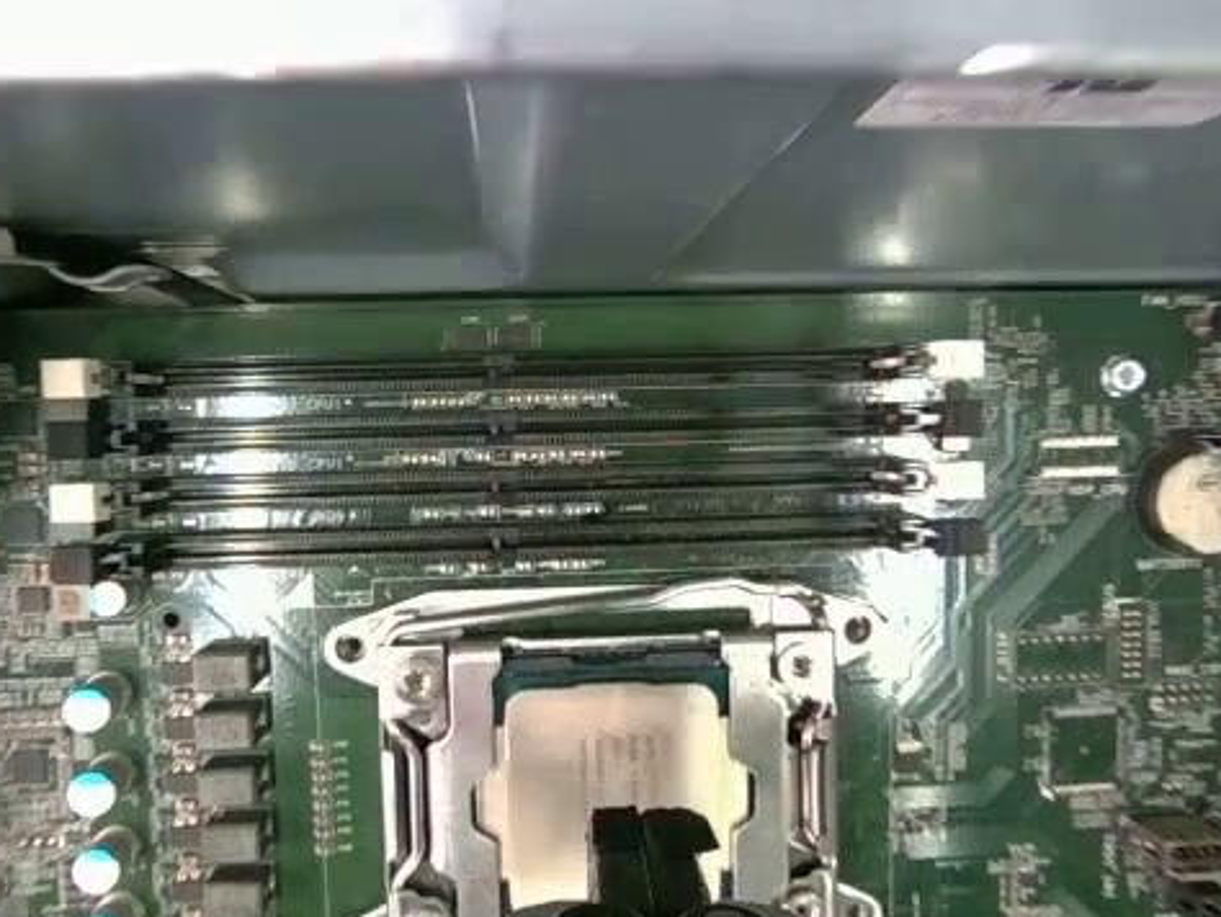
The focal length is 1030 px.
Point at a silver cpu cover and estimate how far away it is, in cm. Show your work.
Position in the image: (495, 771)
Edges: (388, 768), (834, 764)
Size in the image = √((834 - 388)² + (768 - 764)²) = 446 px
Actual size ≈ 8.1 cm
Depth = focal length · actual size / size in the image = 1030 · 8.1 / 446 = 18.7 cm
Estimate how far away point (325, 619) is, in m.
0.19
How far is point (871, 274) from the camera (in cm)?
18.1
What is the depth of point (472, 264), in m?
0.17
